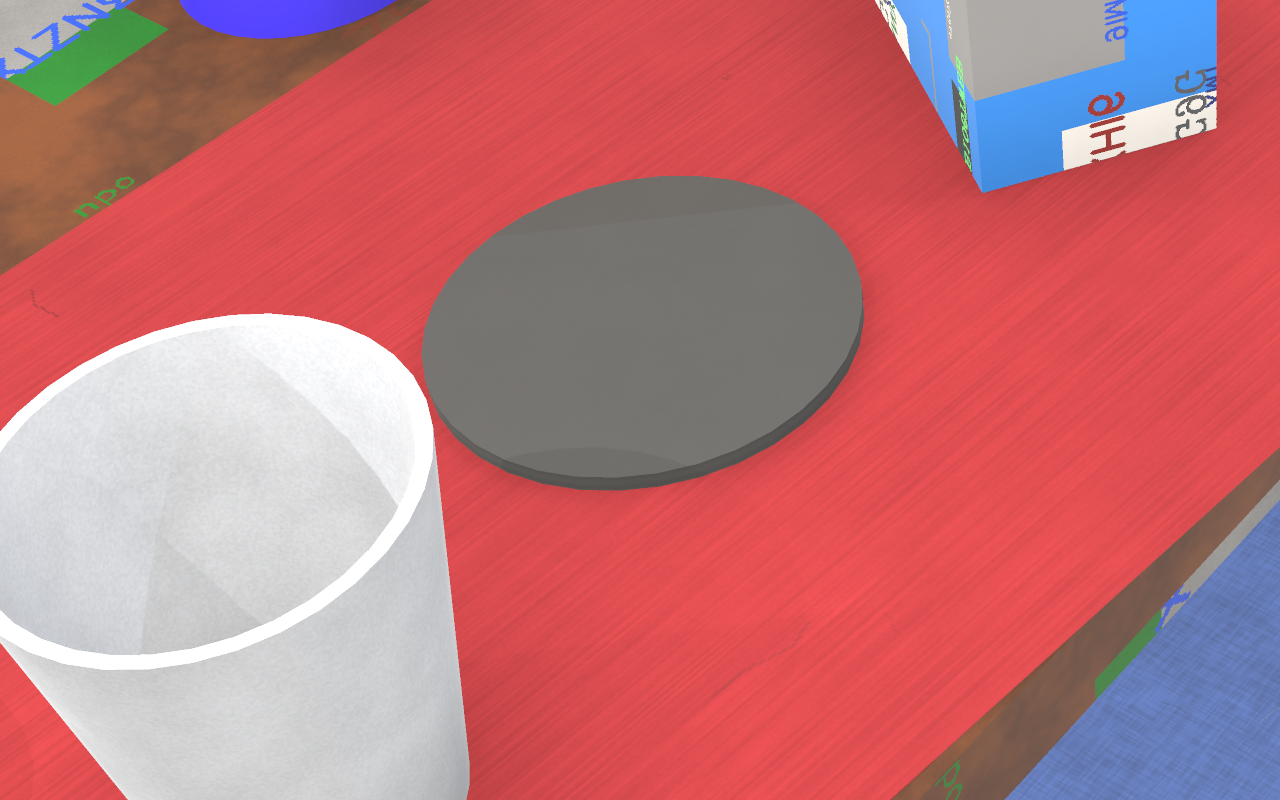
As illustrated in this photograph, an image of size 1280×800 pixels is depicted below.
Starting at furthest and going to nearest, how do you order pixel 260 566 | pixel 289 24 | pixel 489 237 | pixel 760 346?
pixel 289 24, pixel 489 237, pixel 760 346, pixel 260 566

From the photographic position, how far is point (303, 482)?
0.454 metres

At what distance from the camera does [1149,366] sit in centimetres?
51.4

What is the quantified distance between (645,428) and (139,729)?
157mm

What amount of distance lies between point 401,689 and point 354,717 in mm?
11

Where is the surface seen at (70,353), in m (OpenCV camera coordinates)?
(-0.134, -0.011, 0.575)

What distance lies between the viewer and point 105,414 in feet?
1.433

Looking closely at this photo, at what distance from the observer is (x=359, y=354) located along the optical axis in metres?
0.425

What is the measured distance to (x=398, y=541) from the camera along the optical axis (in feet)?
1.281

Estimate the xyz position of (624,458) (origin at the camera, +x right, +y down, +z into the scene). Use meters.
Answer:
(-0.003, 0.012, 0.513)

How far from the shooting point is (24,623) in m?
0.415

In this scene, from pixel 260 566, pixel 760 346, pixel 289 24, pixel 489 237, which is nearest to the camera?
pixel 260 566

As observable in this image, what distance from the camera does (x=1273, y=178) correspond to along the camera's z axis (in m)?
0.550

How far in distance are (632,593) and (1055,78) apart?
15.5 centimetres

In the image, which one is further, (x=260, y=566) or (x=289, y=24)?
(x=289, y=24)

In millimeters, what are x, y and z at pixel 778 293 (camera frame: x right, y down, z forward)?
(31, -24, 543)

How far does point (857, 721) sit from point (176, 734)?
13.3 cm

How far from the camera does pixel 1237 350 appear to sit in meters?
0.513

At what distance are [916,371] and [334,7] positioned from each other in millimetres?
215

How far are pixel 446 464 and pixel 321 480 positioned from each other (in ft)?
0.252

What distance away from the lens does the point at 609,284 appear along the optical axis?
55.5cm

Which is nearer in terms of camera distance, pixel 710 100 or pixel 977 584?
pixel 977 584
